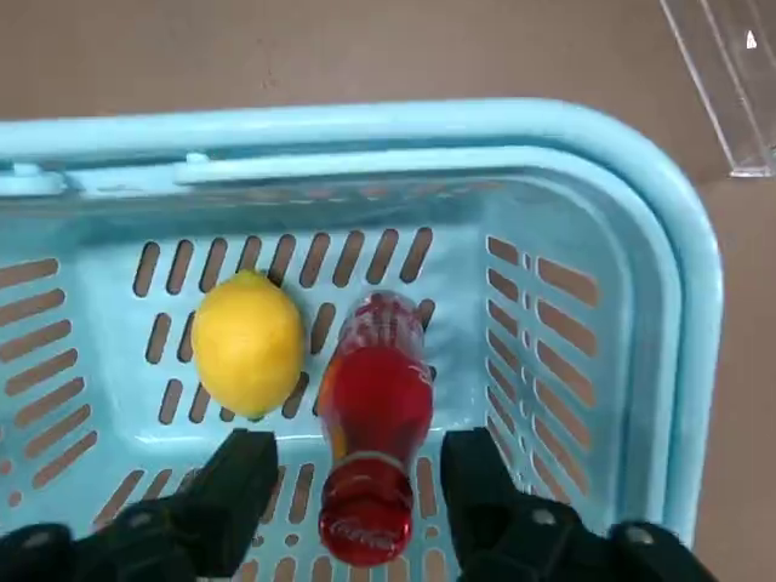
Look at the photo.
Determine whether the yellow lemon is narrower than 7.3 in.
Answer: yes
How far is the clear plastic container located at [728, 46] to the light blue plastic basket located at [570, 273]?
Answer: 8.2 in
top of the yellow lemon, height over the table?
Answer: 2.4 in
